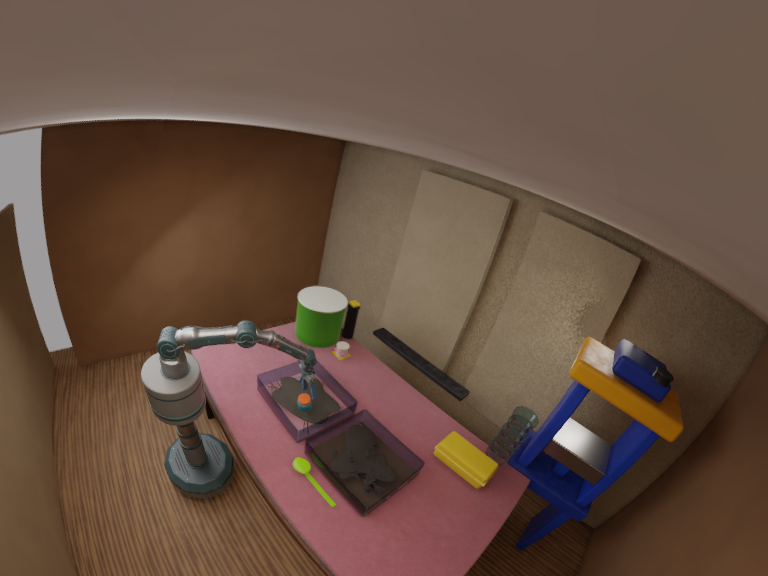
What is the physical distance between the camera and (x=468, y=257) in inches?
91.91

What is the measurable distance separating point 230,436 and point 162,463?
95.0 cm

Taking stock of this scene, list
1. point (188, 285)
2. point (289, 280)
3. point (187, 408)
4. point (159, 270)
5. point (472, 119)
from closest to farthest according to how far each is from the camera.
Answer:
point (472, 119) → point (187, 408) → point (159, 270) → point (188, 285) → point (289, 280)

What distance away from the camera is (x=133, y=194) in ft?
6.19

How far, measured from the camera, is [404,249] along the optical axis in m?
2.77

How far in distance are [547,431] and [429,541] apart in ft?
2.96

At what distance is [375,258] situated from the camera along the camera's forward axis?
316.0 centimetres

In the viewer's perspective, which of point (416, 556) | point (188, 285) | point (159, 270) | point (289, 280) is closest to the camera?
point (416, 556)

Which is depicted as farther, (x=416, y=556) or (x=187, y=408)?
(x=187, y=408)

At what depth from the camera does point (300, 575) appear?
4.181ft

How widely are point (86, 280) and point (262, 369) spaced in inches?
75.56

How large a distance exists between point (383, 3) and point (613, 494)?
308.6cm

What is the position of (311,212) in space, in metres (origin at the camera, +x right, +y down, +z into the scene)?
(-0.827, -0.862, 3.364)

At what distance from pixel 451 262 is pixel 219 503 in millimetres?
2575

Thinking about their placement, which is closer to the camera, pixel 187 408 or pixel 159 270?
pixel 187 408

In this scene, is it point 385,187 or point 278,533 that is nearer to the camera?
point 278,533

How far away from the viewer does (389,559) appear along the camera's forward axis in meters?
1.00

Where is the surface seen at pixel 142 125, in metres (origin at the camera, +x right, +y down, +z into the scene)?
(-1.936, -1.302, 1.672)

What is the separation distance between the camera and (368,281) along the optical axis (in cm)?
328.7

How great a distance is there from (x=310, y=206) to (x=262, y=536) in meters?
3.17

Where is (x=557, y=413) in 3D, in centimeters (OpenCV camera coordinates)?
(97.1, 70.3, 142.9)

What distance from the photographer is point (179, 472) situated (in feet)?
4.88

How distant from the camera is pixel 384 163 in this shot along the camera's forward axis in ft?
9.41
